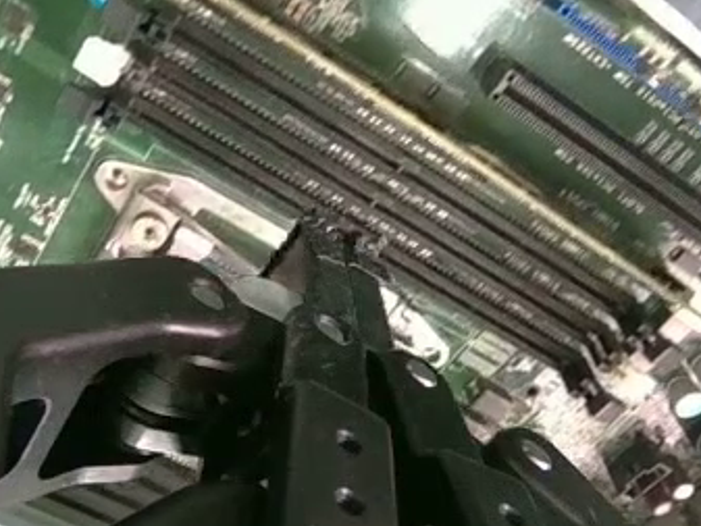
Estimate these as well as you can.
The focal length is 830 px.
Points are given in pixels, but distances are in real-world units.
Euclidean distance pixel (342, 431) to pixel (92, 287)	34 millimetres
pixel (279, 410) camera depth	95 millimetres
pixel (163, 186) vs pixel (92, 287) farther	pixel (163, 186)
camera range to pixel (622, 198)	204 millimetres
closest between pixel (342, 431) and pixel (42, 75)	pixel (342, 431)
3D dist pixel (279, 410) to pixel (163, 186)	109 millimetres
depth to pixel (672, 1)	112 millimetres
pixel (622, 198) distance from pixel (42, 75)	137 millimetres
